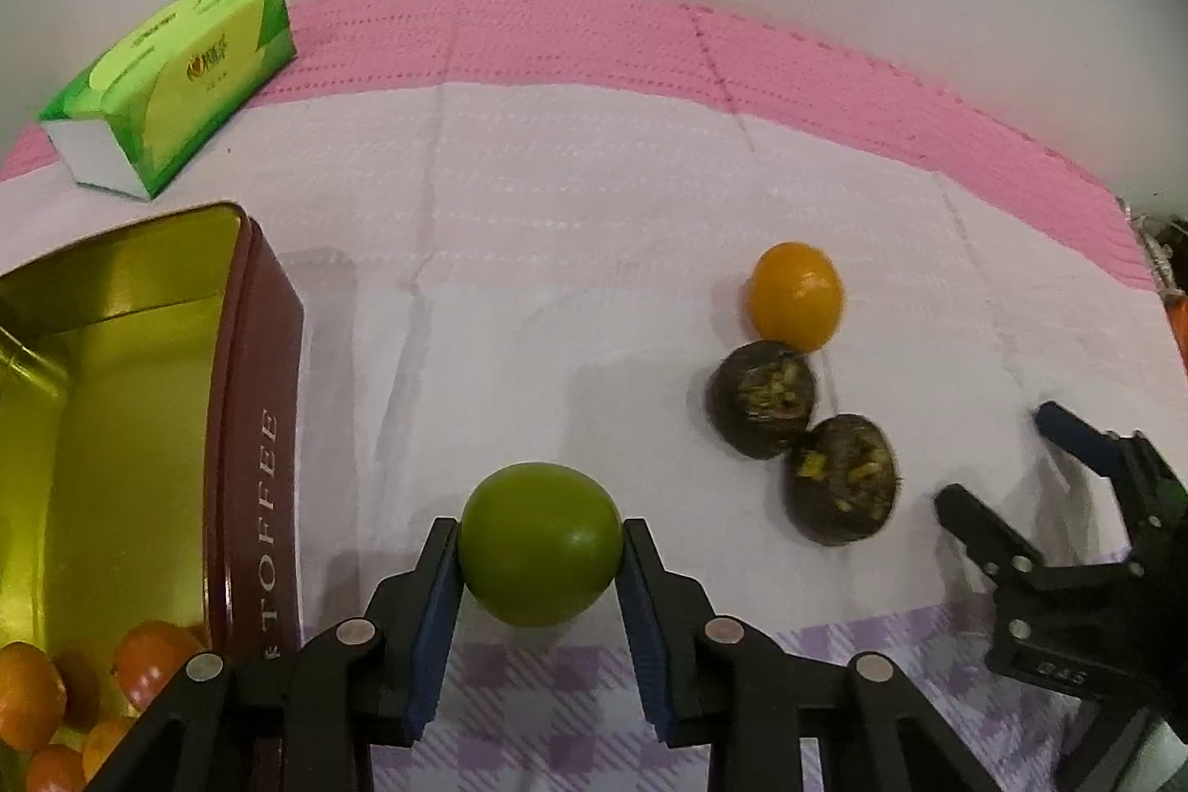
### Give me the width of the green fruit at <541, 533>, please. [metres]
0.034 meters

